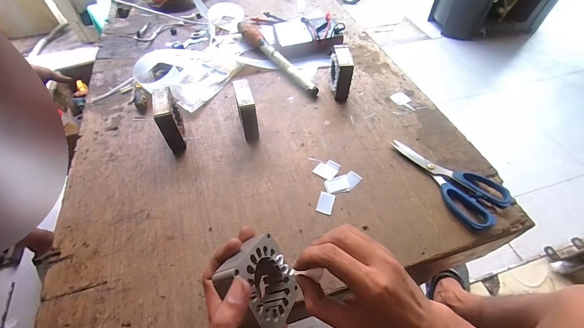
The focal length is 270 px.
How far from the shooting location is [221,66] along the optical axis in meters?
0.59

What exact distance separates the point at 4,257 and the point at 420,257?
137.3 cm

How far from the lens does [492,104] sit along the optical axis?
5.134 feet

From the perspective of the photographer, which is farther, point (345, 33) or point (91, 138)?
point (345, 33)

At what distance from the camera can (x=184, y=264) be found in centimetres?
34.4

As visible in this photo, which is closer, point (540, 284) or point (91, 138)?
point (91, 138)

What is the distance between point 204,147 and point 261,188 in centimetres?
13.1

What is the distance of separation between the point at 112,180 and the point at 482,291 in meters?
0.96

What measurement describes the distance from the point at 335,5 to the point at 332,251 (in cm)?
79.7

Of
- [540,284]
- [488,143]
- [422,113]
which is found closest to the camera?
[422,113]

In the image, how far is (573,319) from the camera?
302 mm

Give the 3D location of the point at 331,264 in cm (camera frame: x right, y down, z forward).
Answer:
(3.3, 8.4, 22.7)

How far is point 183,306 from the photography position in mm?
313

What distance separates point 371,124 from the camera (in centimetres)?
49.2

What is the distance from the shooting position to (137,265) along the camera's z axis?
0.34 meters

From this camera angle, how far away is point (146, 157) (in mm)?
447

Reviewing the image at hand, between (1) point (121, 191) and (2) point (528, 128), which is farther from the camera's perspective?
(2) point (528, 128)

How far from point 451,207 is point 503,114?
1514 mm

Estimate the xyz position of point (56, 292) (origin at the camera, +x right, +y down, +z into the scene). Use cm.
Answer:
(-28.2, 15.3, 32.5)

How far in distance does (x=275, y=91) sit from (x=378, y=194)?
0.955 ft

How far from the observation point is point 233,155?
1.475 ft

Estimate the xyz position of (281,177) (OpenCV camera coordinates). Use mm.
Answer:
(-16, 21, 421)

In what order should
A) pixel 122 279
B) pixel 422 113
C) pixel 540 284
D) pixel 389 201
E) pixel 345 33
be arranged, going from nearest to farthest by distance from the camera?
1. pixel 122 279
2. pixel 389 201
3. pixel 422 113
4. pixel 345 33
5. pixel 540 284
